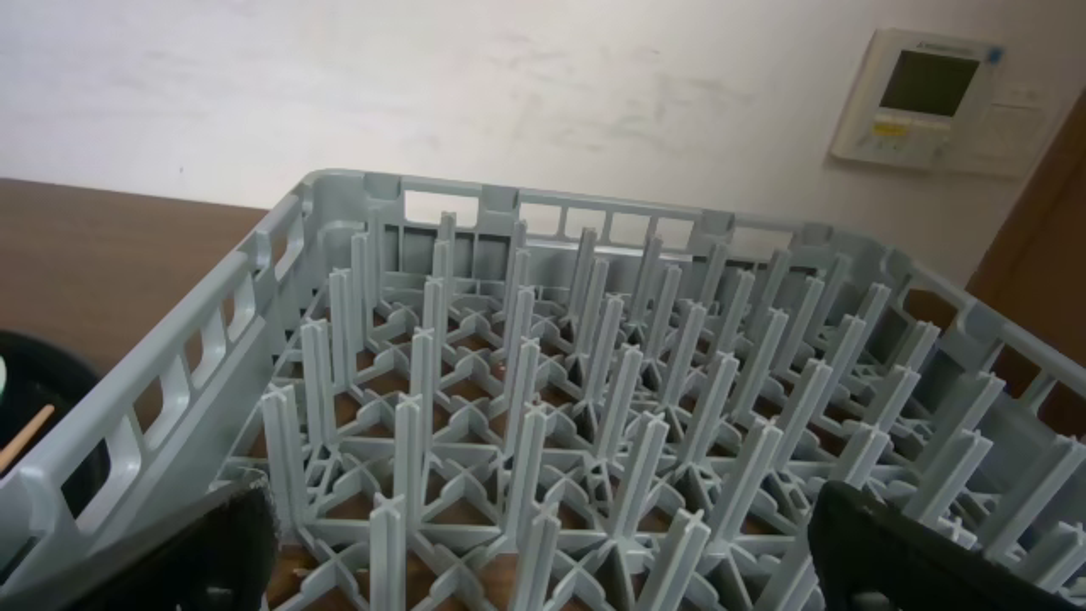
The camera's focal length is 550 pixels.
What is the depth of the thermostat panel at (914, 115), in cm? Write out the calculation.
True span ≈ 13.2 cm
Edge pixels: (906, 166), (927, 34)
Apparent span = √((927 − 906)² + (166 − 34)²) = 134 px
Depth = focal length × true span ÷ apparent span = 550 × 13.2 ÷ 134 = 54.2 cm
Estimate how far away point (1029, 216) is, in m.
0.619
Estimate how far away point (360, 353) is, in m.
0.387
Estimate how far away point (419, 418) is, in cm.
23.6
